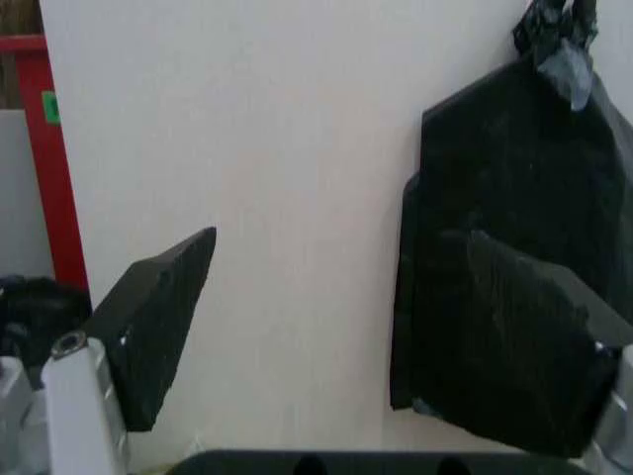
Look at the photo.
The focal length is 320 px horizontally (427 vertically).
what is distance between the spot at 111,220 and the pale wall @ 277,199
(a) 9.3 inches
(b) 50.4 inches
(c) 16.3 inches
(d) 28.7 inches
(a) 9.3 inches
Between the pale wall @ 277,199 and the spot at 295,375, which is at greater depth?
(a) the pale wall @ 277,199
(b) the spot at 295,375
(b) the spot at 295,375
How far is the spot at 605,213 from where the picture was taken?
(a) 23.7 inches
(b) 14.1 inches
(b) 14.1 inches
